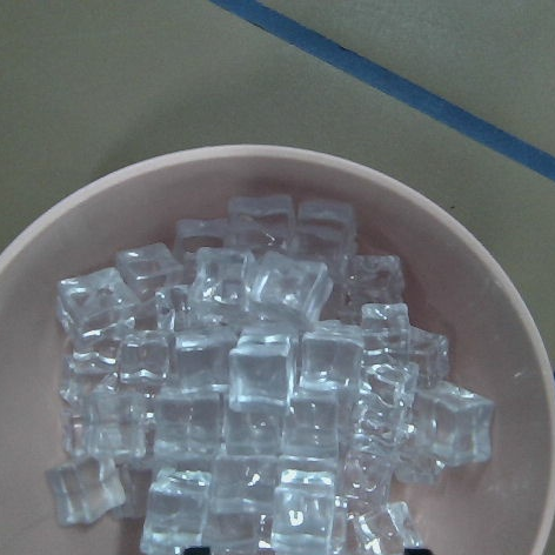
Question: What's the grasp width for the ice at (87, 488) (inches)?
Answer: 1.0

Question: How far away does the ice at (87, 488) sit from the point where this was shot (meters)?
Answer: 0.223

